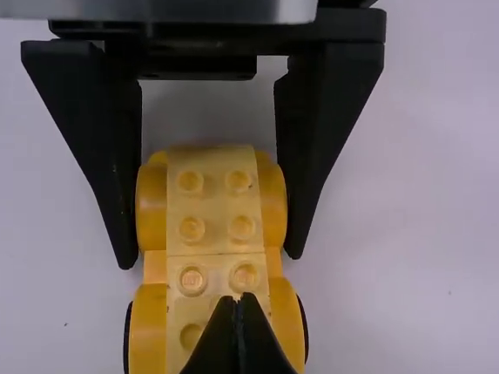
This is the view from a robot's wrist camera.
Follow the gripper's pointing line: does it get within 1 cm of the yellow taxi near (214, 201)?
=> no
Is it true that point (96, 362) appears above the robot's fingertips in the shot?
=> No.
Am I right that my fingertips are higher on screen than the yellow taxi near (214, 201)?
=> No.
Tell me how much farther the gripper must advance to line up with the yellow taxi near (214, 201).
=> Counting only the direction the gripper points, the yellow taxi near (214, 201) is ahead of the jaw tips by 2.9 cm.
